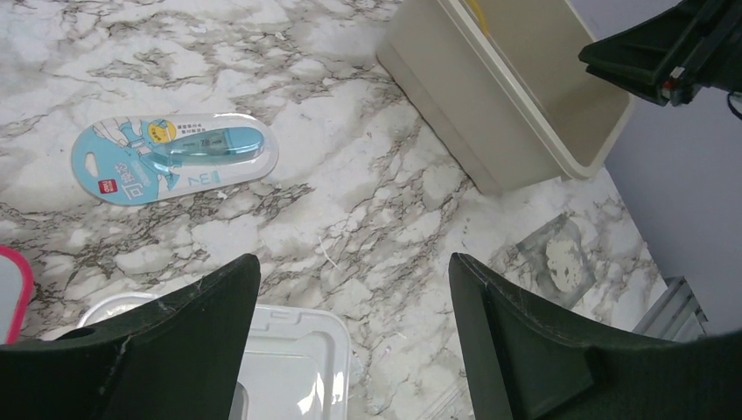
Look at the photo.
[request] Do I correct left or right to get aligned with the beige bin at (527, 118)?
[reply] right
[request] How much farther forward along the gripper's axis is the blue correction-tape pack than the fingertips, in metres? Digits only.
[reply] 0.168
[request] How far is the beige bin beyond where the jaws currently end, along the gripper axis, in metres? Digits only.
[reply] 0.233
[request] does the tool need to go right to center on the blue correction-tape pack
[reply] No.
